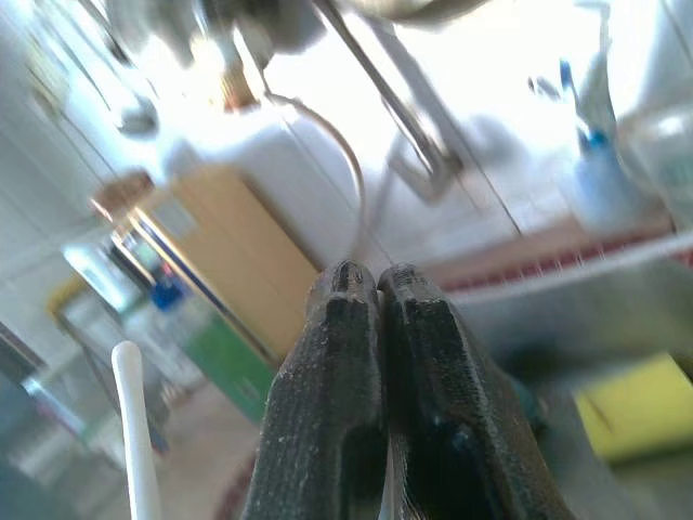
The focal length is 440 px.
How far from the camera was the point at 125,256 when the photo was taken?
632 mm

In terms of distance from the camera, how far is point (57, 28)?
0.617 metres

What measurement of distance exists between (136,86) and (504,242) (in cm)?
55.9

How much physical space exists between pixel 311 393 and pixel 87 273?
0.787 metres

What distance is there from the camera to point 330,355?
63 millimetres

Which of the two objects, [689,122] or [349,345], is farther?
[689,122]

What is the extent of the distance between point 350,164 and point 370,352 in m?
0.442

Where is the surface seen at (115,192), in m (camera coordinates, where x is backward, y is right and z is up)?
(-0.659, -0.350, 0.094)

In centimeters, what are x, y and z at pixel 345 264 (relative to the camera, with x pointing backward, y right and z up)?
(-9.0, 0.0, -0.2)

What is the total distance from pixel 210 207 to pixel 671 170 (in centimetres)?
49.2

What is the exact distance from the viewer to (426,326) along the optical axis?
0.225ft

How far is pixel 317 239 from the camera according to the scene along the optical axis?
0.672m

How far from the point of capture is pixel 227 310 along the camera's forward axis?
55.4 centimetres

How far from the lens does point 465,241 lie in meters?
0.531

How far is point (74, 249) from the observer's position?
2.270 feet

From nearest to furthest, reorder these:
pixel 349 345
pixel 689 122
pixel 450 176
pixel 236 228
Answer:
pixel 349 345 → pixel 689 122 → pixel 450 176 → pixel 236 228

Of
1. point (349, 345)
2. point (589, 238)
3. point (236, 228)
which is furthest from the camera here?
point (236, 228)

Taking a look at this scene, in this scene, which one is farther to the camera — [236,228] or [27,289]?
[27,289]

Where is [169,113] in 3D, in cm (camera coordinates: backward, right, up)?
(-68.7, -28.0, 22.3)

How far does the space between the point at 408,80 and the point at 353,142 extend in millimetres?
107

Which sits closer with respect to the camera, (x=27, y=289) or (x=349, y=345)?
(x=349, y=345)

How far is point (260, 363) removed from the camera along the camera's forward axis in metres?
0.521

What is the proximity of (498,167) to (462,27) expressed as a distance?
141 mm
